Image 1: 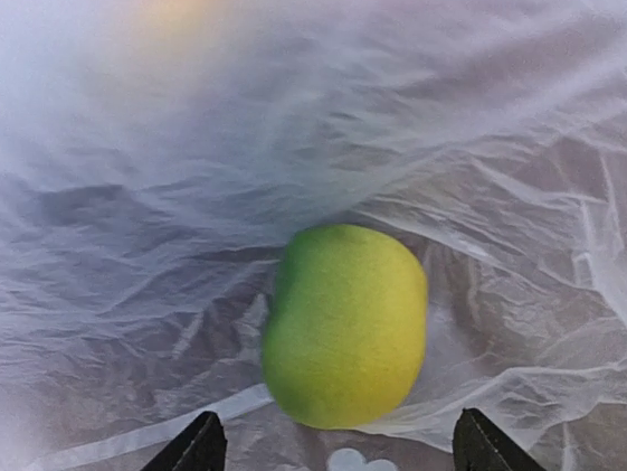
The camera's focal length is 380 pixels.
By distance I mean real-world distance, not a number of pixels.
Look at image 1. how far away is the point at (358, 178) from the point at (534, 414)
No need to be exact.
159 millimeters.
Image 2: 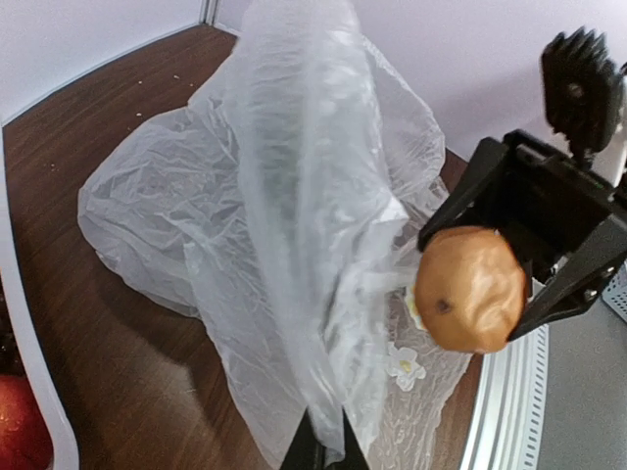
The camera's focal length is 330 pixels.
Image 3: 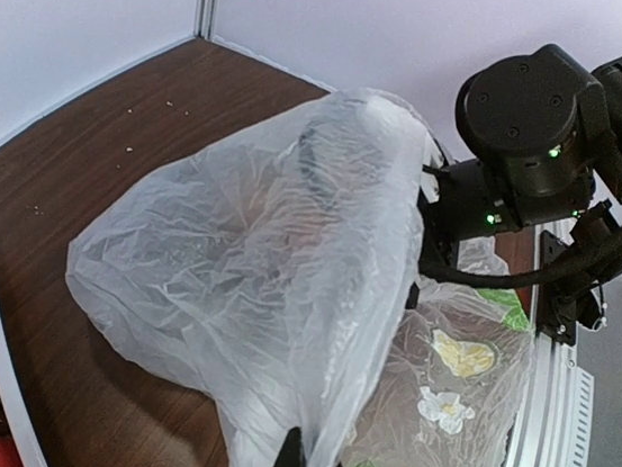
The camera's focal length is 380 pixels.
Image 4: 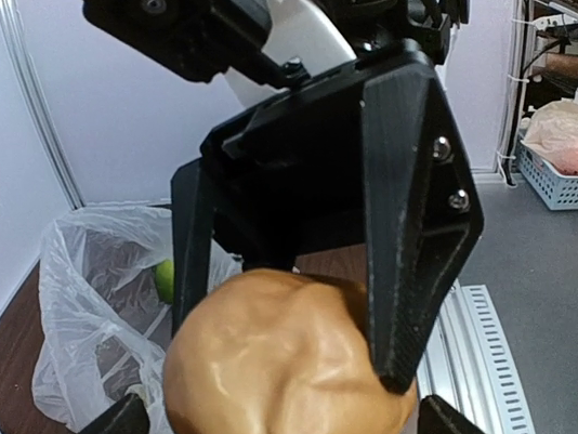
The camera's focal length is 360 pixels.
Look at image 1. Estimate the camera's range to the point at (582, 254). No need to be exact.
170 millimeters.
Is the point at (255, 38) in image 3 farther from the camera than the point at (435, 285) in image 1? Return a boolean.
True
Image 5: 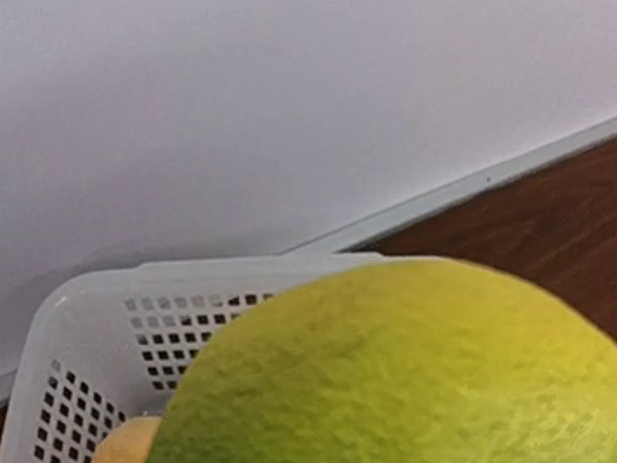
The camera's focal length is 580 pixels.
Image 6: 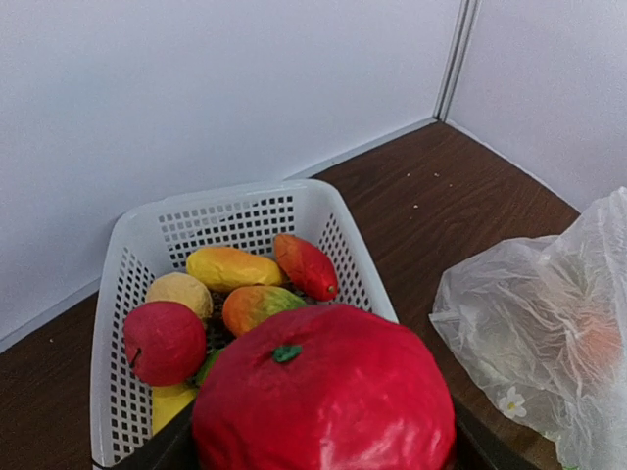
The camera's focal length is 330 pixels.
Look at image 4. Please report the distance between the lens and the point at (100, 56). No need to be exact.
625 millimeters.
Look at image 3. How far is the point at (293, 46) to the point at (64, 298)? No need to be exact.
575 millimeters.
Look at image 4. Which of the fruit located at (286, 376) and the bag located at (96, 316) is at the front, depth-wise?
The fruit.
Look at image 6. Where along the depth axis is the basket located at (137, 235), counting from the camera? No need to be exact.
342 millimeters.
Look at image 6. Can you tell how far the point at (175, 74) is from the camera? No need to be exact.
325 millimeters.
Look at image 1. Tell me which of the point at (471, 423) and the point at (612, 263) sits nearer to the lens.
The point at (471, 423).
